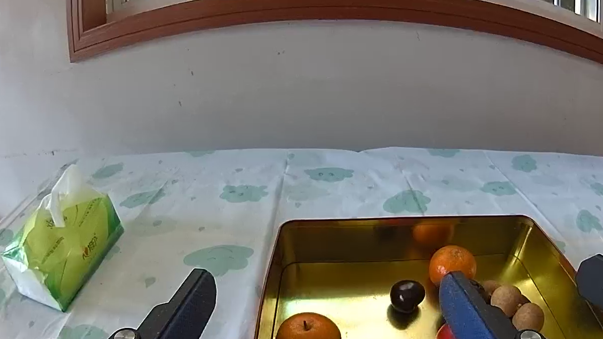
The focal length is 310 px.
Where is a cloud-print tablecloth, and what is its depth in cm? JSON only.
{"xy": [203, 208], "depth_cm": 35.9}
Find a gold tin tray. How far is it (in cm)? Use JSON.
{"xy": [567, 273], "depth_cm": 18.7}
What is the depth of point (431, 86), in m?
0.577
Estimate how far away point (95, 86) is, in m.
0.581
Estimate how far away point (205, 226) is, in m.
0.325
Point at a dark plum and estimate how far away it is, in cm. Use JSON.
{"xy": [407, 295], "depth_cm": 21.6}
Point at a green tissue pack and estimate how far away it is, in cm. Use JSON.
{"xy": [65, 248], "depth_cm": 21.0}
